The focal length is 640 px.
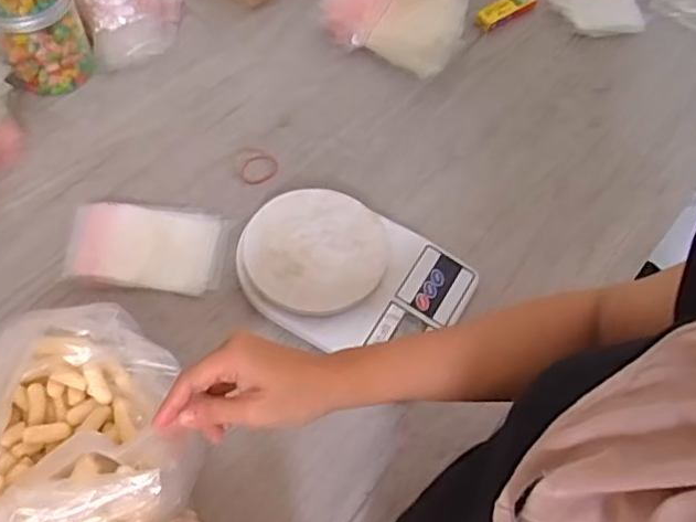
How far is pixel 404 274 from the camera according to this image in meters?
0.632

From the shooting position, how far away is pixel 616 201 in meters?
0.745

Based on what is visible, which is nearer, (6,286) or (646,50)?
(6,286)

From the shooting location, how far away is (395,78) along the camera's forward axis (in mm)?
798

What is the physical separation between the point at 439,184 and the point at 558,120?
0.178m

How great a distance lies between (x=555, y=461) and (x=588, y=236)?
0.491 metres

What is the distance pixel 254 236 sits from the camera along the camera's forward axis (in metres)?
0.608

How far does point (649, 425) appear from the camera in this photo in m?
0.257

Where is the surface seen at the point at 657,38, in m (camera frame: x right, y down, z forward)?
(0.415, -0.297, 0.906)

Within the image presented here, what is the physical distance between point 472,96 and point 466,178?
118 millimetres

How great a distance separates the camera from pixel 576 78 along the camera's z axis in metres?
0.848

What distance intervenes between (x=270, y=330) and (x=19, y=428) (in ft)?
0.753

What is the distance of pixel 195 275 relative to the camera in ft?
2.055

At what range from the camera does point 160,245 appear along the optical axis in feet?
2.063

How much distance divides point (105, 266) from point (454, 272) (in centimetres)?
34.3

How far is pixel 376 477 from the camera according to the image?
0.544 m

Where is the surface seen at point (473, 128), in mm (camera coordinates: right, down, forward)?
(147, -155, 779)

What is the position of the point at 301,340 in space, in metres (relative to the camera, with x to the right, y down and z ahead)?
(-0.044, 0.075, 0.602)

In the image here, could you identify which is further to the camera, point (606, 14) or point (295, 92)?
point (606, 14)

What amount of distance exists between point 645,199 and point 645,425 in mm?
549

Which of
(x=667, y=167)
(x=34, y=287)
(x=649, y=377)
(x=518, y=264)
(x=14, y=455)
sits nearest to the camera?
(x=649, y=377)

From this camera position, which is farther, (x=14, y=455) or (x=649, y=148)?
(x=649, y=148)

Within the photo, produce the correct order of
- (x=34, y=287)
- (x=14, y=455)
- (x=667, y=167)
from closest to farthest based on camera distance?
(x=14, y=455) < (x=34, y=287) < (x=667, y=167)
